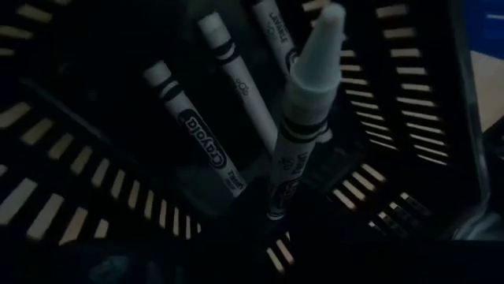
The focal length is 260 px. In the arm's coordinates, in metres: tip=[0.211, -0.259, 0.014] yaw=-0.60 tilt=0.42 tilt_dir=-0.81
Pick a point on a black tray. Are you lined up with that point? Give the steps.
Black tray: at (409, 94)
Going straight down, the gripper lands at: (262, 173)
Error right in the image ≈ 0.035 m
Error up in the image ≈ 0.042 m
Image right, in the arm's axes = (cos(yaw), sin(yaw)) = (cos(-0.60), sin(-0.60)) = (0.825, -0.565)
Image up, in the arm's axes = (-sin(yaw), cos(yaw)) = (0.565, 0.825)
Move = error right · image right + error up · image up = 0.035 · (0.825, -0.565) + 0.042 · (0.565, 0.825) = (0.053, 0.015) m
New position = tip + move = (0.211, -0.259) + (0.053, 0.015) = (0.264, -0.244) m
Length of the move = √(0.053² + 0.015²) = 0.055 m
Lined up (within 0.02 m)? 0.055 ≥ 0.02, so no
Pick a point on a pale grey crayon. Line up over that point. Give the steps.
Pale grey crayon: at (303, 110)
Going straight down, the gripper lands at: (262, 173)
Error right in the image ≈ -0.012 m, after correcting for the viewing angle (in raw pixels, the point is right of the landing spot)
Error up in the image ≈ 0.046 m
Image right, in the arm's axes = (cos(yaw), sin(yaw)) = (cos(-0.60), sin(-0.60)) = (0.825, -0.565)
Image up, in the arm's axes = (-sin(yaw), cos(yaw)) = (0.565, 0.825)
Move = error right · image right + error up · image up = -0.012 · (0.825, -0.565) + 0.046 · (0.565, 0.825) = (0.016, 0.045) m
New position = tip + move = (0.211, -0.259) + (0.016, 0.045) = (0.227, -0.214) m
Length of the move = √(0.016² + 0.045²) = 0.048 m
Already lined up (within 0.02 m)? 0.048 ≥ 0.02, so no
